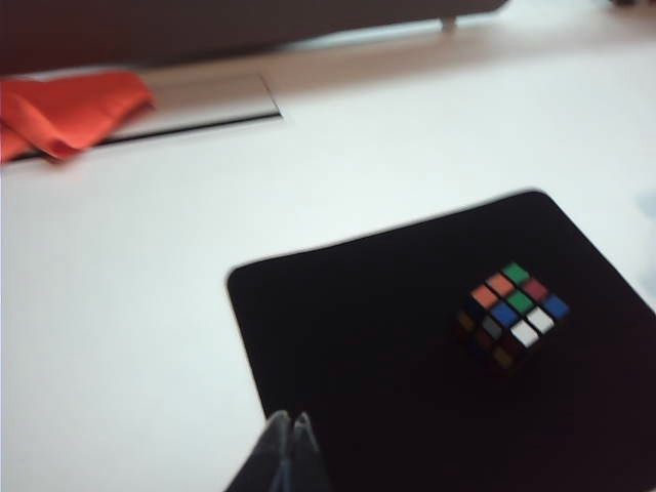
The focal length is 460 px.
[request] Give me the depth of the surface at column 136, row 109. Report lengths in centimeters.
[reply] around 56.0 centimeters
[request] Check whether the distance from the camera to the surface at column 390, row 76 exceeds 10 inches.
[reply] yes
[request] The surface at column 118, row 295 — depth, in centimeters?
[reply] around 40.6 centimeters
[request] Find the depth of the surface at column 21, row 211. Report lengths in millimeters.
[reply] around 453 millimeters
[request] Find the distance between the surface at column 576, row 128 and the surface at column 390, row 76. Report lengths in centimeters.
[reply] around 25.3 centimeters
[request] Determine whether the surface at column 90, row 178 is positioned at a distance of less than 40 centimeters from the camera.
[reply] no
